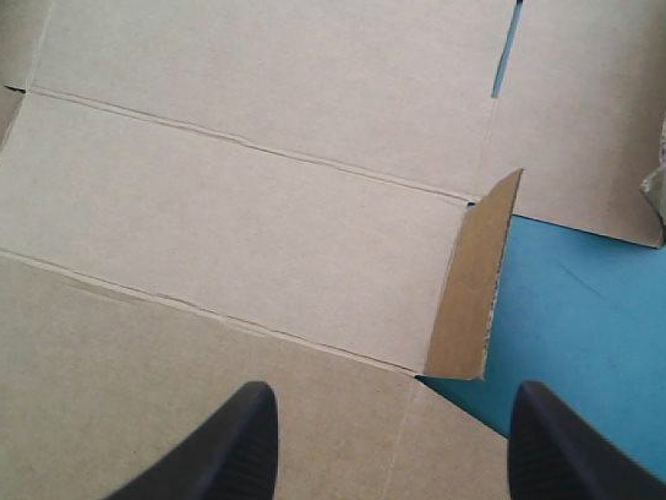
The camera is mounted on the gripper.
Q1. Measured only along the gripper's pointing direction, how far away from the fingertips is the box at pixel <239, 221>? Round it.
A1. 0.23 m forward.

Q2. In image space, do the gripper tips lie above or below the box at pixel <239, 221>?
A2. Below.

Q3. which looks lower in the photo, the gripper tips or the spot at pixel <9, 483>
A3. The spot at pixel <9, 483>.

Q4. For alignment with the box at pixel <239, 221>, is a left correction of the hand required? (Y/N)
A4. Y

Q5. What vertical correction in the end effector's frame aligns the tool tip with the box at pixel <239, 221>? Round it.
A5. 0.03 m down.

